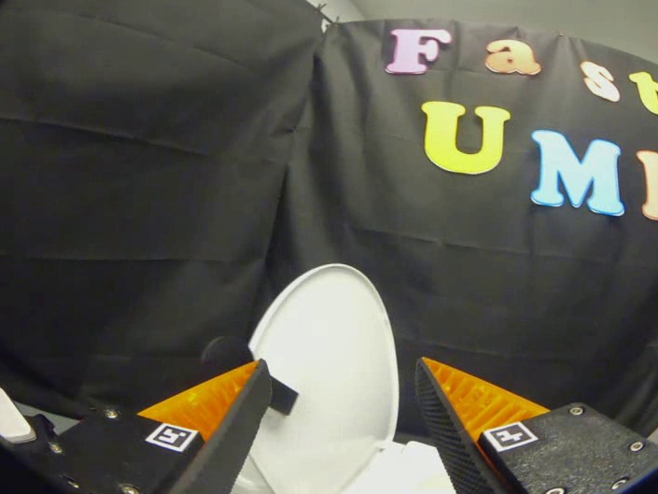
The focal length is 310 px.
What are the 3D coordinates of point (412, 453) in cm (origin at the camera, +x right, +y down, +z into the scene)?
(14.3, 44.2, 42.7)

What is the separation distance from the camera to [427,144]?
972 mm

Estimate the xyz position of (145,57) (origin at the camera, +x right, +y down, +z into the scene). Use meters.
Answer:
(-0.502, -0.559, 0.540)

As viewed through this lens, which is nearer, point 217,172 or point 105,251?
point 105,251

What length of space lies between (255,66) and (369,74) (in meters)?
0.451

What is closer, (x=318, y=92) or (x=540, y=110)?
(x=540, y=110)

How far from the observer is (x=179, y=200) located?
754 mm

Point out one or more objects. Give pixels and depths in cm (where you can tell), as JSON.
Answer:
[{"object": "white lid", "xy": [333, 374]}, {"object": "black cloth wall", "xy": [119, 168], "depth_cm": 59.4}]

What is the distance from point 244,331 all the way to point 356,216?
593mm

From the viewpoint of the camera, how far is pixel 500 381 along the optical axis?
82.0cm

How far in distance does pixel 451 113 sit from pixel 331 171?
1.652ft

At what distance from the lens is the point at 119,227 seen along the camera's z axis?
2.045 feet

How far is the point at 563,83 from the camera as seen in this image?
74.7 cm

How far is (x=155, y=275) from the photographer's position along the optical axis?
0.717 meters

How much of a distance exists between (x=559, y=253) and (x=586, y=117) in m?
0.609

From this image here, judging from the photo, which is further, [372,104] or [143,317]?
[372,104]

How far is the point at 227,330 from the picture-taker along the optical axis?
92.5 centimetres

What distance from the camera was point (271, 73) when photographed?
913 millimetres
